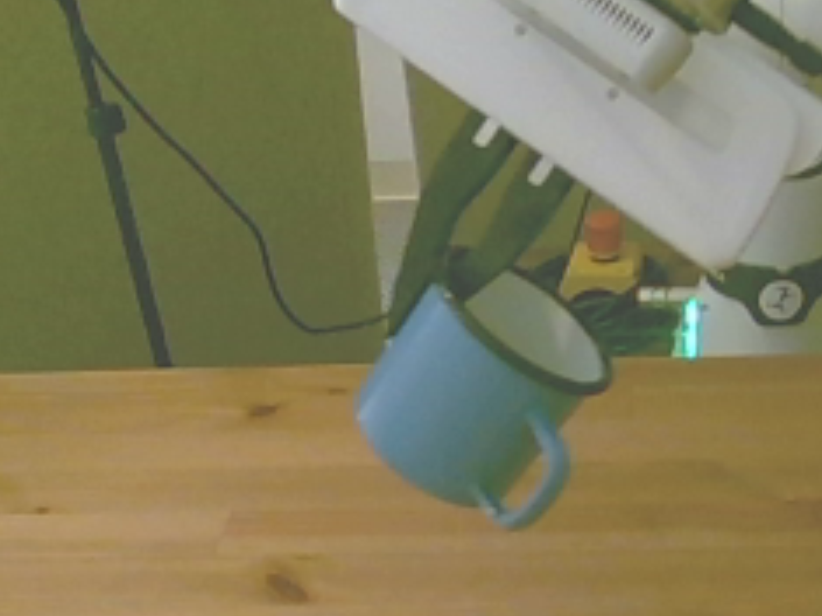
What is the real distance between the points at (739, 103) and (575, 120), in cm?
6.5
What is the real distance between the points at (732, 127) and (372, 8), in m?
0.153
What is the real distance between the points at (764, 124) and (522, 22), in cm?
10.4
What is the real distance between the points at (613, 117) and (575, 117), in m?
0.015
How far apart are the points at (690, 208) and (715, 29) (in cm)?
7.1
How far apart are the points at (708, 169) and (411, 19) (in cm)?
13.4
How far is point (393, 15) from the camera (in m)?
0.556
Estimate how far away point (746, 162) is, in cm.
54.5
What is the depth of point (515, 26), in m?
0.551
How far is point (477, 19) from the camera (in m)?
0.552
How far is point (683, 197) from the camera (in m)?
0.551
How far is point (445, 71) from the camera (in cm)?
55.8
